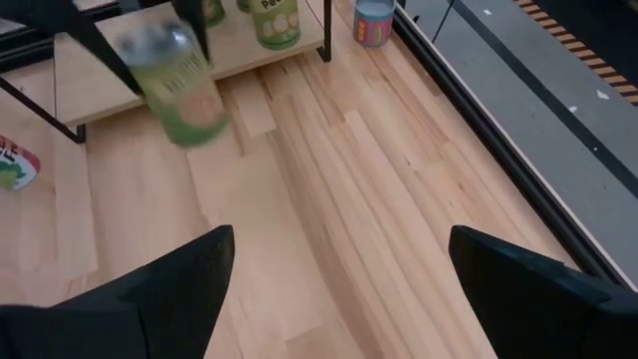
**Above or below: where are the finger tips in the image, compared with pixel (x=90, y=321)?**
above

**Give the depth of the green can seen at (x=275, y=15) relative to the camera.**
43.2 cm

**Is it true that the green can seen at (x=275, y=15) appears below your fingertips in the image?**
no

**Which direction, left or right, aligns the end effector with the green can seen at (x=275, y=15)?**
left

